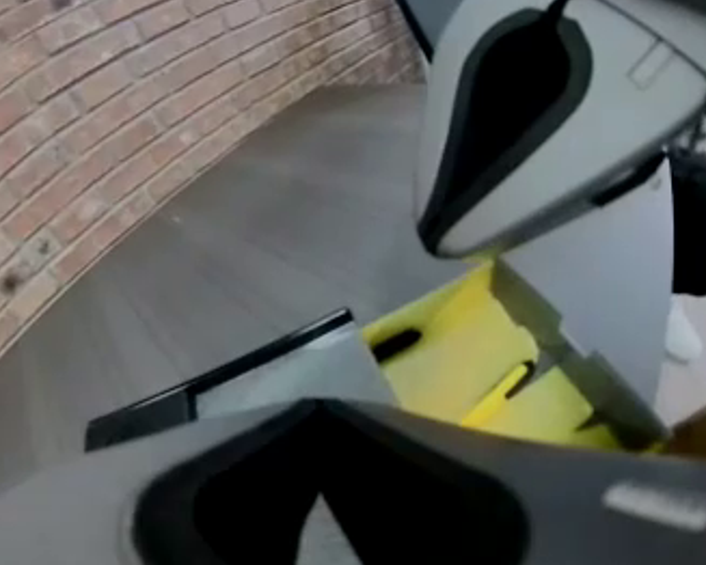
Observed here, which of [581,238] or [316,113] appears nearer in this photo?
[581,238]

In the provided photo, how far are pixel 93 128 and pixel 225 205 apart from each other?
0.30 meters

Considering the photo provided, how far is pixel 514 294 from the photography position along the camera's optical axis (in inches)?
10.92

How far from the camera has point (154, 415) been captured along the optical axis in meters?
0.22

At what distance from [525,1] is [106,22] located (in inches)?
26.75

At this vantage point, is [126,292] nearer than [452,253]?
No

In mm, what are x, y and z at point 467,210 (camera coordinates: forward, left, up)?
(106, -38, 23)

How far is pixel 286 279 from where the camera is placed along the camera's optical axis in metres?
0.39

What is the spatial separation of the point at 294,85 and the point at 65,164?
1.918ft

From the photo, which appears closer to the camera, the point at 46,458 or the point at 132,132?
the point at 46,458

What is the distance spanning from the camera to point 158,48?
0.47m

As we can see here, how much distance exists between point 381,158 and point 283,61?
455 millimetres

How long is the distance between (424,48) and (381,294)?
0.67m

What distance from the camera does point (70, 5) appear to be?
1.008 feet

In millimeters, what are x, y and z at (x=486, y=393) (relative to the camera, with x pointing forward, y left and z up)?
(259, -109, -91)

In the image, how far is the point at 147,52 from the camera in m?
0.45

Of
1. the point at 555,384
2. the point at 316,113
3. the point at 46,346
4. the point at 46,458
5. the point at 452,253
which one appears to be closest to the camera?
the point at 452,253

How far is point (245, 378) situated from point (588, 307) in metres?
0.31

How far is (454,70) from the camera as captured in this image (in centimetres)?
10.9

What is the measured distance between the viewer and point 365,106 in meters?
0.65

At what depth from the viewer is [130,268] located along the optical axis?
19.14 inches

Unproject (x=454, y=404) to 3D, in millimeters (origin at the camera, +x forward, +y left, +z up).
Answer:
(260, -82, -99)

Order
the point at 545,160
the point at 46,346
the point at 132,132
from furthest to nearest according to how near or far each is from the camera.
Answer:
the point at 132,132 → the point at 46,346 → the point at 545,160
